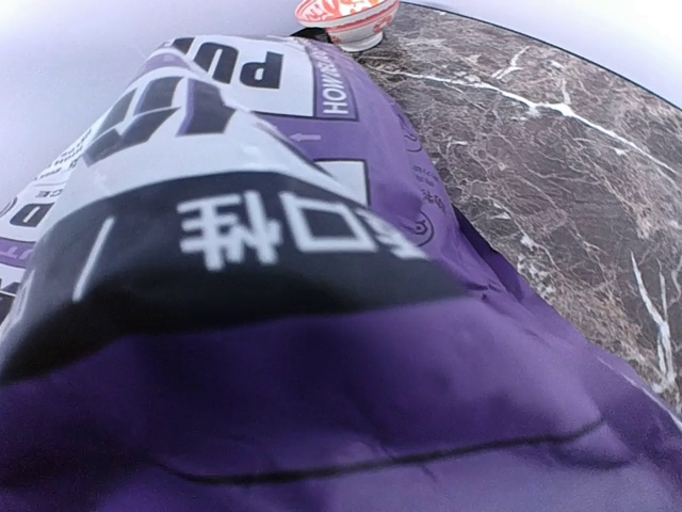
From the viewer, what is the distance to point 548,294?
175mm

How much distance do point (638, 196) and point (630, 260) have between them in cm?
5.1

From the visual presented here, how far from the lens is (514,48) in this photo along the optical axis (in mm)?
283

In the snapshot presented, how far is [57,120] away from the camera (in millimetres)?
351

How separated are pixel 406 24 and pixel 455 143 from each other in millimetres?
218

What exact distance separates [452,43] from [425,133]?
5.61 inches

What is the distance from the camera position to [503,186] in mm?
217

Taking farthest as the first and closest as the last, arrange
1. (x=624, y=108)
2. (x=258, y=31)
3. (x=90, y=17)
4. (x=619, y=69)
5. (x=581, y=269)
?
(x=258, y=31) > (x=90, y=17) > (x=619, y=69) > (x=624, y=108) > (x=581, y=269)

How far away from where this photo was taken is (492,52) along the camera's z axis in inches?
11.35

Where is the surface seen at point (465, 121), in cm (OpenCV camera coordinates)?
(10.3, -10.4, 25.5)

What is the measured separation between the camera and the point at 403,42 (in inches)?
13.35

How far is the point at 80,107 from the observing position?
364 mm

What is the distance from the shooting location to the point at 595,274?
0.169 metres

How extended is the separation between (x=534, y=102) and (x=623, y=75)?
5.45 inches

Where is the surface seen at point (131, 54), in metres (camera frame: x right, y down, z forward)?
(-0.253, -0.255, 0.367)

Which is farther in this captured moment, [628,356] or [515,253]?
[515,253]

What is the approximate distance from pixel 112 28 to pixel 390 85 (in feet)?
1.134

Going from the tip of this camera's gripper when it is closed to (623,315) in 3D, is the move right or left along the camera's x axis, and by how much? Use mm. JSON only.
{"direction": "right", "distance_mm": 159}

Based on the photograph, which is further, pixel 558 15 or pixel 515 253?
pixel 558 15

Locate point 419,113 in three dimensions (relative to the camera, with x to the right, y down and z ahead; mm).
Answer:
(71, -115, 274)

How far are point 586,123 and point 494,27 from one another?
0.172 metres

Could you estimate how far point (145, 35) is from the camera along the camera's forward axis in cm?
36.2

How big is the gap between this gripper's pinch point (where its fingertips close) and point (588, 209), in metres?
0.203

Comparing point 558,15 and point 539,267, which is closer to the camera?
point 539,267

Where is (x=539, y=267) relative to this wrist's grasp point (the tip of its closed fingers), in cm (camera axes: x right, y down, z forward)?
(11.8, -4.6, 9.1)

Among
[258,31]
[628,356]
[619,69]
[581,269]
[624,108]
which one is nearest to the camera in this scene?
[628,356]
